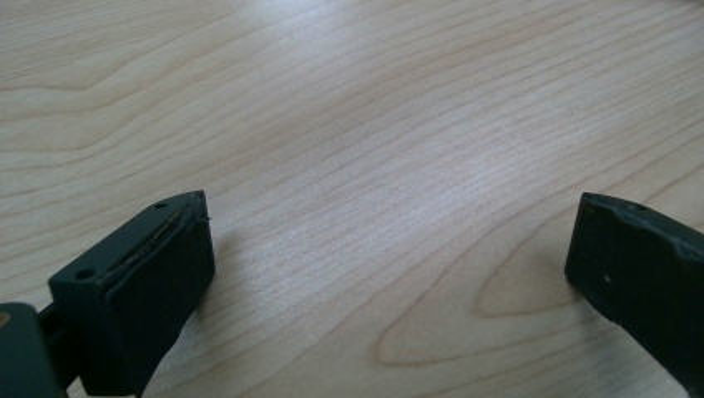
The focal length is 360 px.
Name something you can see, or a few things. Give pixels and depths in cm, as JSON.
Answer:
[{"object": "pale wooden table", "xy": [357, 125], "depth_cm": 11.2}]

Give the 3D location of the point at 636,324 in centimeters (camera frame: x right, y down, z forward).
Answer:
(5.3, 2.3, 6.6)

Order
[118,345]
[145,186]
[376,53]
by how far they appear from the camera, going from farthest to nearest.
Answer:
[376,53] → [145,186] → [118,345]

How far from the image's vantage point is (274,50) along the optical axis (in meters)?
0.13

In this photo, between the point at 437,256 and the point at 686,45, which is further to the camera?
the point at 686,45

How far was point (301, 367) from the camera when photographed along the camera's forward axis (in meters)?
0.08

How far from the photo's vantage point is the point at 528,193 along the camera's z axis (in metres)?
0.10

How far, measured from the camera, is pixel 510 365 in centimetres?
8.4

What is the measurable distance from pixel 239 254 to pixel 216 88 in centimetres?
5.9

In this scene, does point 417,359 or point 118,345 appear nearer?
point 118,345

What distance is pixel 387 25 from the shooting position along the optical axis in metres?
0.13

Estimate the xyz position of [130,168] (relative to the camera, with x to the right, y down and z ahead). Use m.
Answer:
(-0.066, -0.009, 0.107)

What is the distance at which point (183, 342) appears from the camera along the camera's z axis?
0.09 meters

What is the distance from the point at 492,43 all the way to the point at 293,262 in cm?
10.2

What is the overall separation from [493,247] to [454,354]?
0.03m

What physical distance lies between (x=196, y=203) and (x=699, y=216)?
132 millimetres

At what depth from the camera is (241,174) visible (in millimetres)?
106

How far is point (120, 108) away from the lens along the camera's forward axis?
0.12 meters
